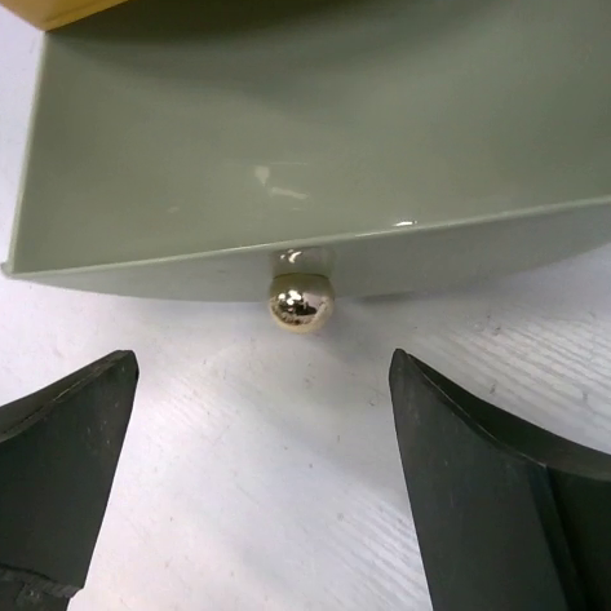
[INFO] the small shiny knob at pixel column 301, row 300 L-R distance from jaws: right: 1.2 centimeters
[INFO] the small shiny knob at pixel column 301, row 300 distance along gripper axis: 2.6 centimeters
